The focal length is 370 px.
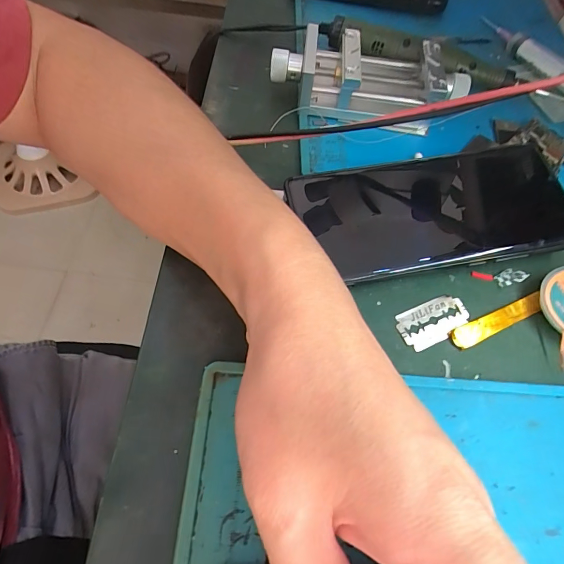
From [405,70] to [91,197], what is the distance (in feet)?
3.425

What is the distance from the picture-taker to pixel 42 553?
0.286 meters

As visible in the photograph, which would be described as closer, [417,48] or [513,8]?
[417,48]

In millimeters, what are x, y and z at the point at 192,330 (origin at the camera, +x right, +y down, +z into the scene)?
(-46, 25, 191)

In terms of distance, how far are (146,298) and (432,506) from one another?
105.9 cm

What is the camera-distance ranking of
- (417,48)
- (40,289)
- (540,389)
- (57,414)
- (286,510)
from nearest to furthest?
(286,510) < (540,389) < (417,48) < (57,414) < (40,289)

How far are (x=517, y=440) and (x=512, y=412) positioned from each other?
13 mm

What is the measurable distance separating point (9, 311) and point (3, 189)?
38.4 cm

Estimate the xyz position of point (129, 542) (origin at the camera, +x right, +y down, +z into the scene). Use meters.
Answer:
(-0.061, 0.104, 0.148)

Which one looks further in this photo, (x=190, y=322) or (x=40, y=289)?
(x=40, y=289)

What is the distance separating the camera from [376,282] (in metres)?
0.211

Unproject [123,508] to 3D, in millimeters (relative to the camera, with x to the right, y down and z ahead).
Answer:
(-65, 94, 153)

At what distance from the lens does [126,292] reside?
105.1cm

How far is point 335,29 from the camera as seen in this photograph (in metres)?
0.283

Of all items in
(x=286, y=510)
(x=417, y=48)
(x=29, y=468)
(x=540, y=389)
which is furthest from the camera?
(x=29, y=468)

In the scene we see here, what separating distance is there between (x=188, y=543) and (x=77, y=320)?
99.8cm

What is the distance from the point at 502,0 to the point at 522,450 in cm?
41.4

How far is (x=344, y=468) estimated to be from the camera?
0.096m

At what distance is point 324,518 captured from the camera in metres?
0.101

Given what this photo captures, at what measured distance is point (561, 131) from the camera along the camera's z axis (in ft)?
0.902

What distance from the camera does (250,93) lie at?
0.273 m

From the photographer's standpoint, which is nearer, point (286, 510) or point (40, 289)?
point (286, 510)

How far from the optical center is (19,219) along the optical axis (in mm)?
1080
